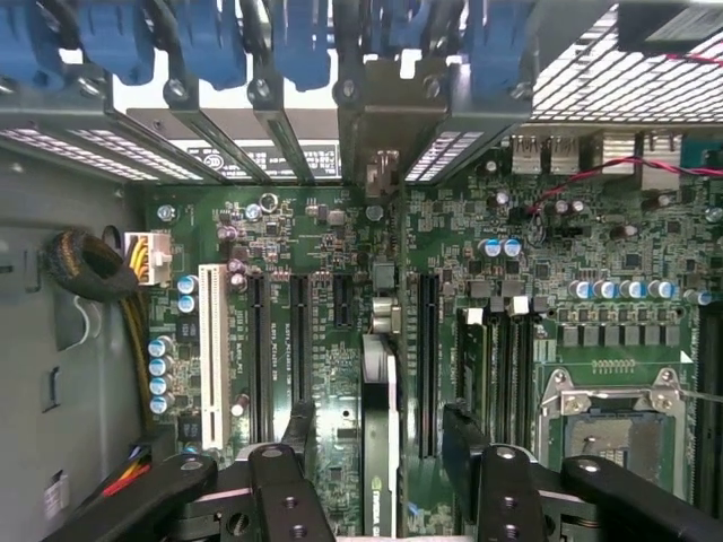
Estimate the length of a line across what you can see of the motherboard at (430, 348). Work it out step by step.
Physical size ≈ 27.2 cm
Edge pixels: (151, 354), (699, 343)
Apparent size = √((699 − 151)² + (354 − 343)²) = 548 px
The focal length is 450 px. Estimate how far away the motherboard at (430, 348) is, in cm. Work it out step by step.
Depth = focal length × physical size ÷ apparent size = 450 × 27.2 ÷ 548 = 22.3 cm
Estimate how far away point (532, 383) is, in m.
0.221
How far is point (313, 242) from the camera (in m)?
0.216
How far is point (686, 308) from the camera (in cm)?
22.3
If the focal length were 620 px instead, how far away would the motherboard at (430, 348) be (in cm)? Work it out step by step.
Depth = focal length × physical size ÷ apparent size = 620 × 27.2 ÷ 548 = 30.8 cm
